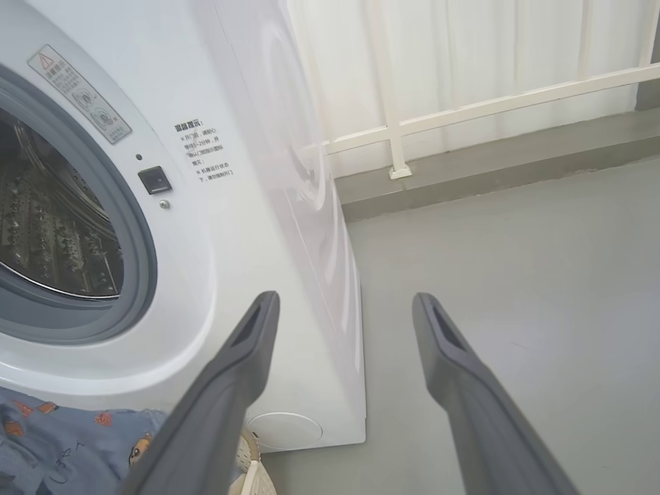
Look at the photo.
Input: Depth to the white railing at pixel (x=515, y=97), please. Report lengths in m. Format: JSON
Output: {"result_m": 0.874}
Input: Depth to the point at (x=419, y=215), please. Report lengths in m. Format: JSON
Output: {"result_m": 0.922}
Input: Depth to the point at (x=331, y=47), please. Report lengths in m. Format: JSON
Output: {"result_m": 0.836}
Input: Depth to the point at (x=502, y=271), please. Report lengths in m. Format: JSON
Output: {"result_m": 0.679}
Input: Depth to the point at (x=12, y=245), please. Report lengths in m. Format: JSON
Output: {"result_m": 0.493}
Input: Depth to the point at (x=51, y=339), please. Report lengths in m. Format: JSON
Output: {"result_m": 0.400}
